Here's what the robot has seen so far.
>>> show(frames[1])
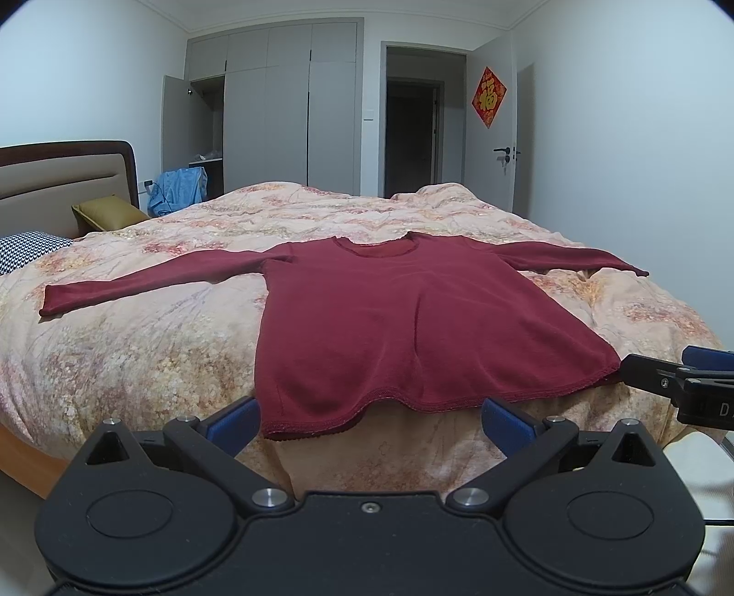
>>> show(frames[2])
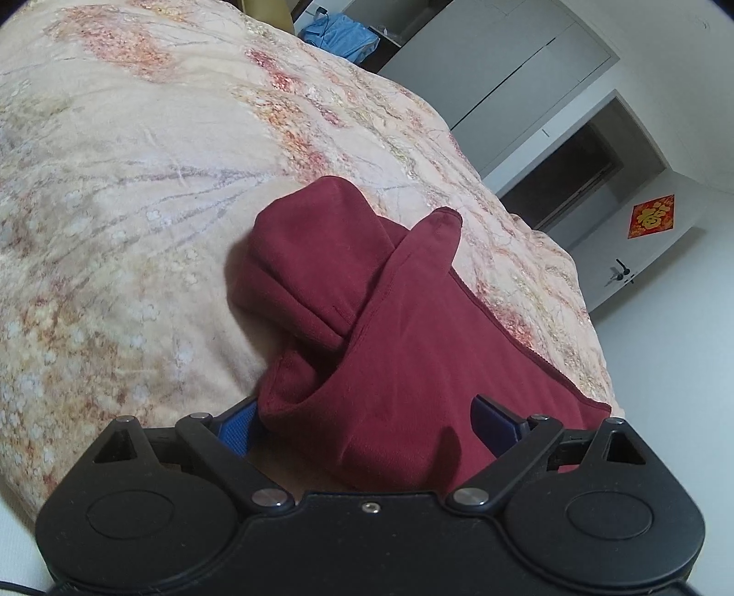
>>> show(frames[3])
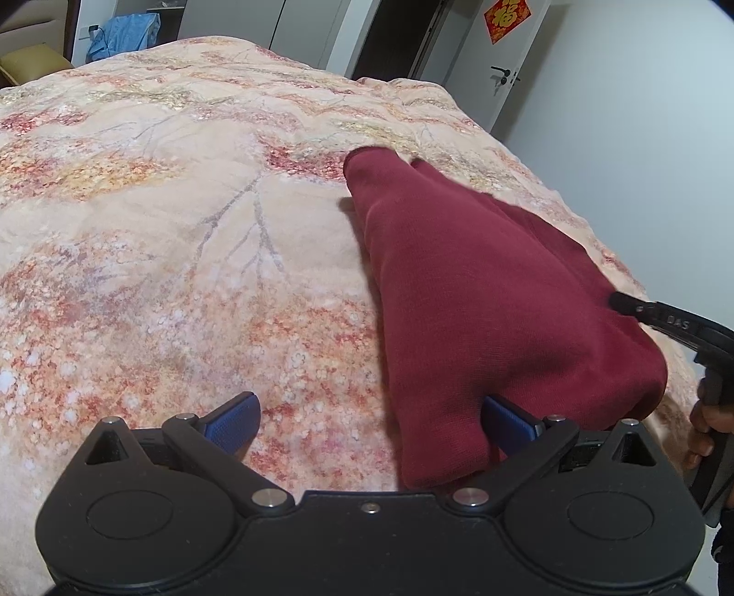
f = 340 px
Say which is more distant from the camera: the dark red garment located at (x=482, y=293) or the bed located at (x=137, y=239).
the bed
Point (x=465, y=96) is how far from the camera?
2.18 m
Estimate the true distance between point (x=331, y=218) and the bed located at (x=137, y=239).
0.15 m
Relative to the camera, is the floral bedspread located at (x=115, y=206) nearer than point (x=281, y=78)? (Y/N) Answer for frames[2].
Y
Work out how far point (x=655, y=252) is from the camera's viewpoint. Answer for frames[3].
1.15 m
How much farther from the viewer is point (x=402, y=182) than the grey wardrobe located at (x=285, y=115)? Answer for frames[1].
1.75 m
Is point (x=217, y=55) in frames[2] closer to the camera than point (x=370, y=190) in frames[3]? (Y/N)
N
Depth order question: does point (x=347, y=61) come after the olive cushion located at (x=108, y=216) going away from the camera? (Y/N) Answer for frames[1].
Y
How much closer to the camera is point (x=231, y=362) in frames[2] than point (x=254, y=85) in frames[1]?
2.45 m
